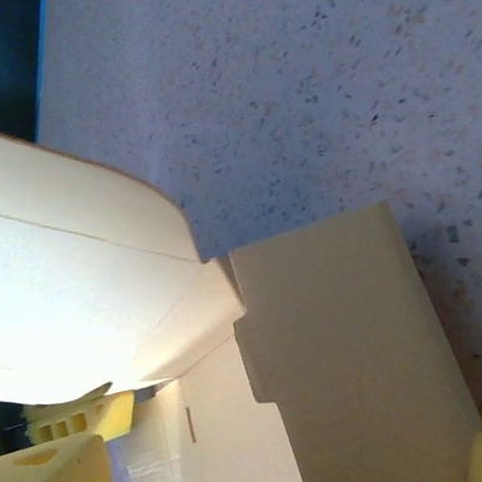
Input: How much farther forward along the gripper's axis is the box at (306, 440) than the fingertips?
Output: 0.6 cm
Input: Estimate the left/right move needed to align the gripper with the box.
Output: right by 0.4 cm
